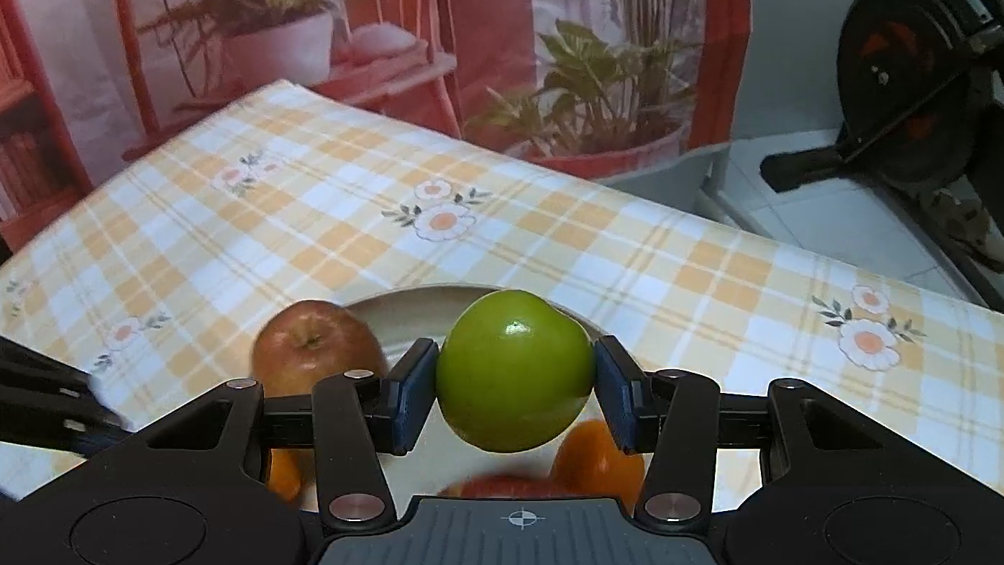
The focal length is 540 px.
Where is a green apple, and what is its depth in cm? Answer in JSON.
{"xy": [514, 365], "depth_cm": 12.3}
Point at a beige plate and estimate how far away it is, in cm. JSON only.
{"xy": [403, 317], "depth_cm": 25.8}
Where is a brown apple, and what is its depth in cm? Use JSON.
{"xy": [315, 339], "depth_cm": 19.5}
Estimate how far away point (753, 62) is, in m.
1.180
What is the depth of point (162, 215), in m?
0.378
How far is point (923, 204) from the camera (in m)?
0.988
